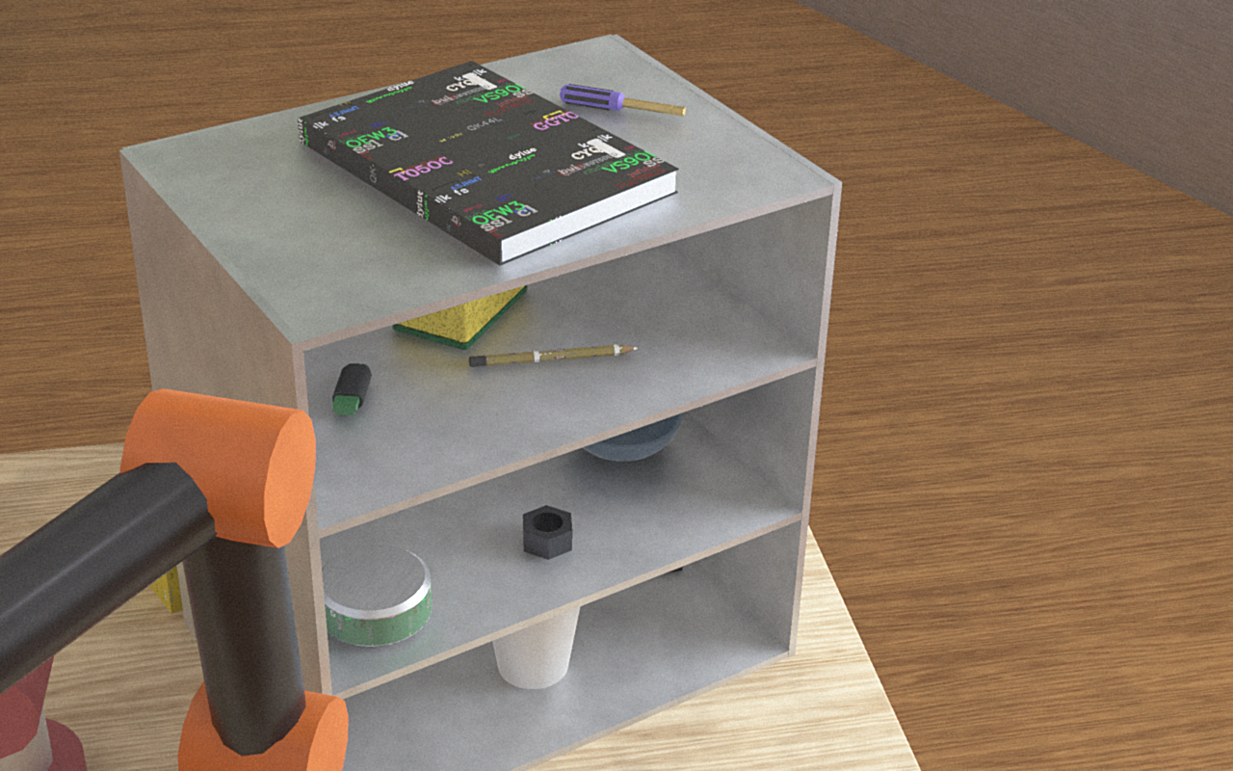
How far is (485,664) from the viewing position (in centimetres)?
159.5

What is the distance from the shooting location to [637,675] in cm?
158.8

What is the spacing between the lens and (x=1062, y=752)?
100.85 inches

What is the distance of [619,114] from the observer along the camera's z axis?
1.458 metres

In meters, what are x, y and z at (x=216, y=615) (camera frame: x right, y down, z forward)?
(-0.251, 0.144, 1.180)

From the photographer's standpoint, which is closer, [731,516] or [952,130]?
[731,516]

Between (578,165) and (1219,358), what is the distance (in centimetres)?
234.3

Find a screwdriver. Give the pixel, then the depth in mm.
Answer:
(612,100), 1453 mm

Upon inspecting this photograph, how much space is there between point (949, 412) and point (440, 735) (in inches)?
73.61

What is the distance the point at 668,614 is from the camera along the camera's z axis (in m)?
1.654

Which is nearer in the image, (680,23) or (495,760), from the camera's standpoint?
(495,760)

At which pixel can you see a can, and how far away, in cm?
(376, 595), 138.3 cm

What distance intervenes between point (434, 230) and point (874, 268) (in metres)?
2.427

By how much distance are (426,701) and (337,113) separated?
1.609ft

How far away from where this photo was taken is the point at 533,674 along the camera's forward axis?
5.110ft

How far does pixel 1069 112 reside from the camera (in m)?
4.118

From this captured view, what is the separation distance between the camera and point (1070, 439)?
10.420 ft

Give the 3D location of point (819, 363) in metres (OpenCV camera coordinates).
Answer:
(0.157, -0.017, 1.455)

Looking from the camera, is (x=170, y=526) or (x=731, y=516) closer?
(x=170, y=526)
